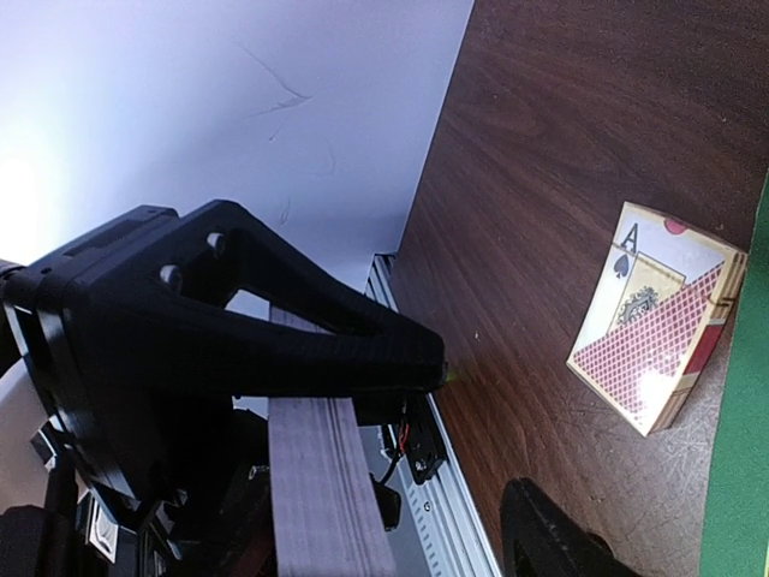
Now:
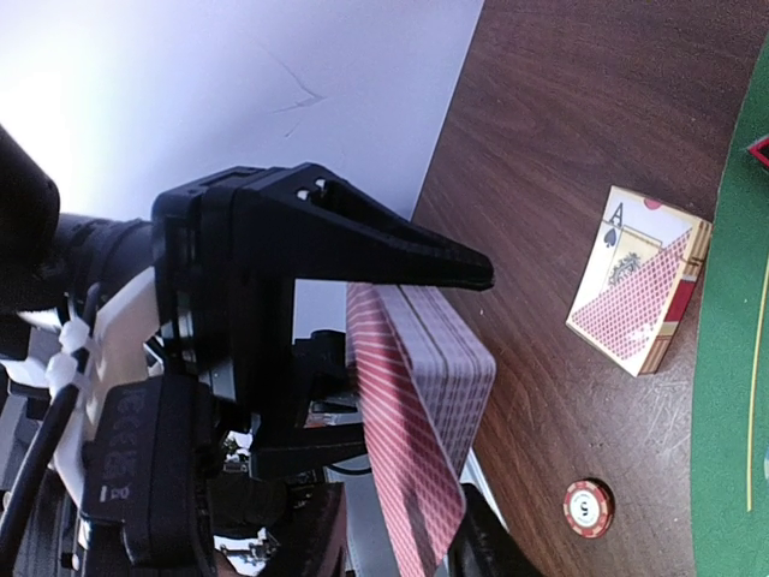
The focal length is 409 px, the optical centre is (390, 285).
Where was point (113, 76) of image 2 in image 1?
[87, 83]
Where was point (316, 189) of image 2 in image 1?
[204, 250]
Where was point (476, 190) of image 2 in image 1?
[471, 197]
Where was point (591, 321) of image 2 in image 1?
[596, 365]
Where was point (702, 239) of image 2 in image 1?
[735, 275]
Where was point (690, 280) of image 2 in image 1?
[717, 324]
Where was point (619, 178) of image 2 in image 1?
[633, 190]
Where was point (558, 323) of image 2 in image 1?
[559, 358]
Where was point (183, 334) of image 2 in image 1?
[69, 430]
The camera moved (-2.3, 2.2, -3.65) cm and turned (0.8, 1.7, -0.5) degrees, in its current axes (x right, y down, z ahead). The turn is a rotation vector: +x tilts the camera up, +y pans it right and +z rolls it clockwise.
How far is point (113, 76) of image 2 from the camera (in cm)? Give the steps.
In image 1: (87, 83)
Lens distortion: too large to triangulate
Estimated depth ~ 37.1 cm
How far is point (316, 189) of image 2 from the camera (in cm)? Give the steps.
In image 1: (204, 250)
Lens distortion: too large to triangulate
Estimated depth ~ 12.6 cm
